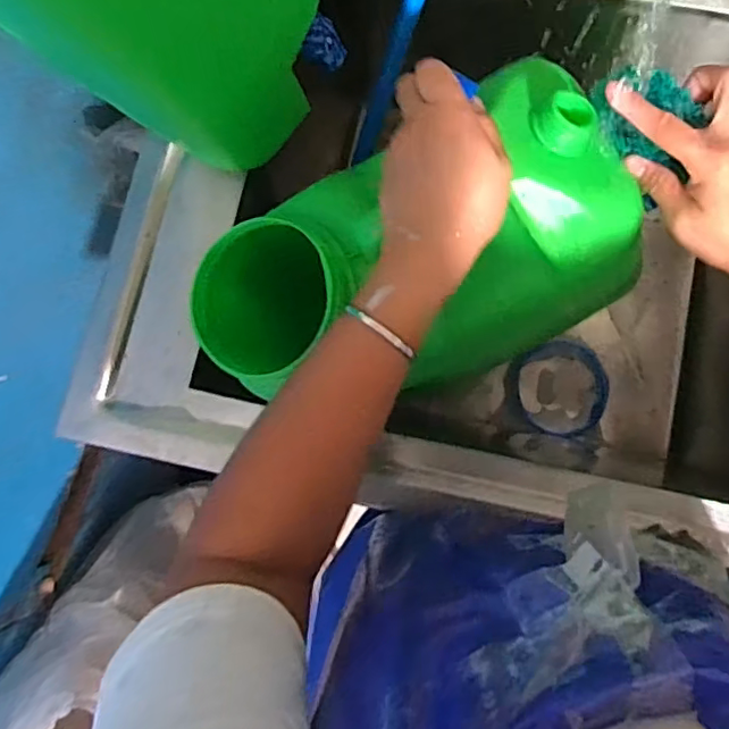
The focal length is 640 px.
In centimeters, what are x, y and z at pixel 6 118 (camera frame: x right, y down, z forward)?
(-35.1, -24.9, 63.6)

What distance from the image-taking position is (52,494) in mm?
982

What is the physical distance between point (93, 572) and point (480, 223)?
33.46 inches

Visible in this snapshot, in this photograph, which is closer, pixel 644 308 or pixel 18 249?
pixel 18 249

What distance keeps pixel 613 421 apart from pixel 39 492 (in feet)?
2.572

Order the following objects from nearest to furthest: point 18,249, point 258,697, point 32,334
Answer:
point 258,697 < point 18,249 < point 32,334

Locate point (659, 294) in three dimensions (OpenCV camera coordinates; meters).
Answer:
(0.406, -0.099, 0.831)

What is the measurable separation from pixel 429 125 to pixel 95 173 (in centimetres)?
54.6

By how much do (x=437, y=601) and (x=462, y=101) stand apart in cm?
26.7

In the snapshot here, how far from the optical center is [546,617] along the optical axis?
289 mm

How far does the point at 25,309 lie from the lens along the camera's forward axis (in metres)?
0.780

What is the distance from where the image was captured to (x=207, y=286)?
480 millimetres

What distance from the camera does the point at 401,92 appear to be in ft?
1.235

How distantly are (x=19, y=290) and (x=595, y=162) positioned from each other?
0.655m

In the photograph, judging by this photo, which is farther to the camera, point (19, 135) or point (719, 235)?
point (19, 135)

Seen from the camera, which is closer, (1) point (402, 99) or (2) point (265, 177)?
(1) point (402, 99)

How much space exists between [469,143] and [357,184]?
0.132 metres

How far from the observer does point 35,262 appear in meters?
0.758

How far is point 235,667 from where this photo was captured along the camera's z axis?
0.310 metres

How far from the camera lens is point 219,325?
0.490m

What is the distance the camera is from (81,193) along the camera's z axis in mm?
761

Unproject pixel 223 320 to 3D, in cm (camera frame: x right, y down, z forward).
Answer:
(-10.3, -3.8, 49.3)

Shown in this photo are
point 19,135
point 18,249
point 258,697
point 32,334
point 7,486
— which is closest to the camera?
point 258,697
